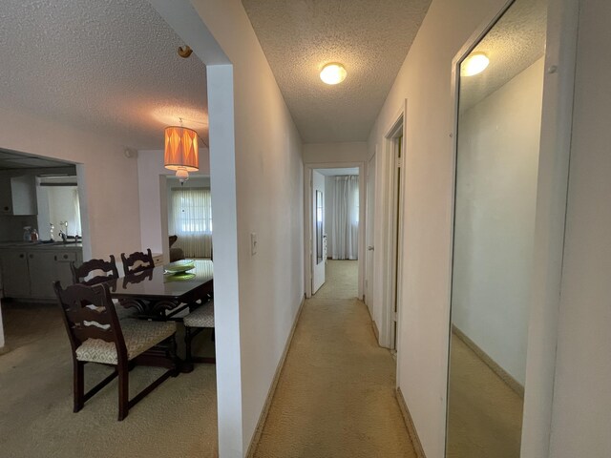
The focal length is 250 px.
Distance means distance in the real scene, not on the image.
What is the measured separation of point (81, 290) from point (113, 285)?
0.62 metres

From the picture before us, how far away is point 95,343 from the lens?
1.75 m

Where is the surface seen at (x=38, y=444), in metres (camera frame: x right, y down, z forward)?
(-1.58, 1.27, 1.50)

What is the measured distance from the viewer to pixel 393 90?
6.88 feet

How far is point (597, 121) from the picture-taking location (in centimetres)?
49

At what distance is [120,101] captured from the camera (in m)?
2.41

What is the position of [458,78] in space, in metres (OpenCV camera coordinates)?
(0.61, -0.59, 1.00)

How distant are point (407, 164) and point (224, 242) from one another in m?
1.27

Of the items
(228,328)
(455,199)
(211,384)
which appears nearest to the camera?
(455,199)

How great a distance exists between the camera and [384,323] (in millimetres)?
2559

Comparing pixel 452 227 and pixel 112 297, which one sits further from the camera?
pixel 112 297

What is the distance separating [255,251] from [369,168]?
2.55m

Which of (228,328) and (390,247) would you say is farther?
(390,247)

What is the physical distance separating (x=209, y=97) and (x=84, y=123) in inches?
112

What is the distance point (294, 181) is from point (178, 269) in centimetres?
163

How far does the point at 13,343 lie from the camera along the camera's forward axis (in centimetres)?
266

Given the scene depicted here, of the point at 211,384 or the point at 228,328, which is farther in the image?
the point at 211,384

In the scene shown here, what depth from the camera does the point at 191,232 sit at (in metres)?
7.94

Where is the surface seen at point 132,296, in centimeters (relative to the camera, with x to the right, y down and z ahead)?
(-130, 50, 191)

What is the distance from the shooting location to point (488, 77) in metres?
0.89

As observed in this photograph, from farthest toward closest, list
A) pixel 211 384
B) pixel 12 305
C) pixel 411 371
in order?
pixel 12 305 → pixel 211 384 → pixel 411 371

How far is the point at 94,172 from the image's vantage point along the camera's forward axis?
3355 mm

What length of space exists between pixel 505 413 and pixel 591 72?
92 cm
